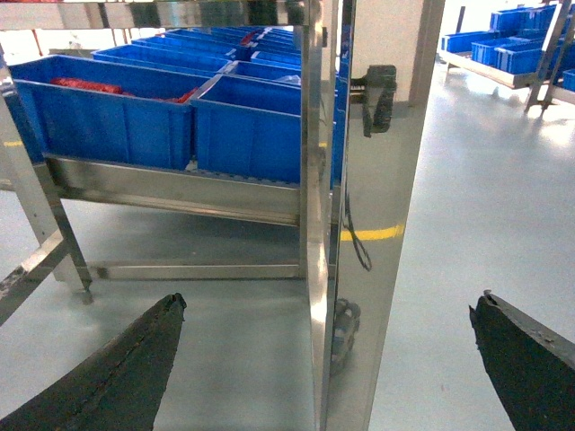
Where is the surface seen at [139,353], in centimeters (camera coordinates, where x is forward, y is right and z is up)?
(8.0, -3.4, -2.9)

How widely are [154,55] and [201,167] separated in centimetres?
85.9

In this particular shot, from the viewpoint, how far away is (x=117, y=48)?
52.14 inches

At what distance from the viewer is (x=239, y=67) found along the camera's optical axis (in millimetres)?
1437

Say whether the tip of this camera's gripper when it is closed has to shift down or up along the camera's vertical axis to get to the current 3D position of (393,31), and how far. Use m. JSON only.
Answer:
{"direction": "up", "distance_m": 0.102}

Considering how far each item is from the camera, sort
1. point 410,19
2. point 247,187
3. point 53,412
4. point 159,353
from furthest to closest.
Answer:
1. point 247,187
2. point 410,19
3. point 159,353
4. point 53,412

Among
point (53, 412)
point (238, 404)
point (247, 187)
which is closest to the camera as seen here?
point (53, 412)

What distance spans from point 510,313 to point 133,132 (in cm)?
90.1

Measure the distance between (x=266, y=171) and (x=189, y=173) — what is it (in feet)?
0.622

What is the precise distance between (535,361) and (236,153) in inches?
33.69

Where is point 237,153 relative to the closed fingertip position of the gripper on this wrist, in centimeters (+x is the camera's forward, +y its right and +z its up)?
(78.3, -14.6, 19.5)

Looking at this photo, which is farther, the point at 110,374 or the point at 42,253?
the point at 42,253

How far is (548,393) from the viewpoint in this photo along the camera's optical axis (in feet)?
0.240

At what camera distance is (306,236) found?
31.84 inches

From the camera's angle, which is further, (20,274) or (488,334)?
(20,274)

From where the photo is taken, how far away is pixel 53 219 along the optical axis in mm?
780

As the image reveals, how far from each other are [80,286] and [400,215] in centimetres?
90.5

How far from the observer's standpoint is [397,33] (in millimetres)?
149

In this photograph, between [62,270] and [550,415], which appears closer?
[550,415]

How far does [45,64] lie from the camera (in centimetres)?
99.7

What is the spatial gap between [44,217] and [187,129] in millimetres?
365

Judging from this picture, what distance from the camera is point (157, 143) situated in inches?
33.81

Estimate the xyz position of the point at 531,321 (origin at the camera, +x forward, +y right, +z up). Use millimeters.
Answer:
(84, 56, -23)

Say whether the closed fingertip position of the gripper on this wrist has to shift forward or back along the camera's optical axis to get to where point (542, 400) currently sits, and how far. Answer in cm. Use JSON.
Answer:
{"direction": "back", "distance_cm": 2.6}

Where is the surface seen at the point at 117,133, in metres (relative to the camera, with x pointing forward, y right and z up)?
(0.845, -0.414, 0.212)

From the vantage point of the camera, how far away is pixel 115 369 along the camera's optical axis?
73 mm

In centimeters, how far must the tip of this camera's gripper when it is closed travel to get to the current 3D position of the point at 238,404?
68.7
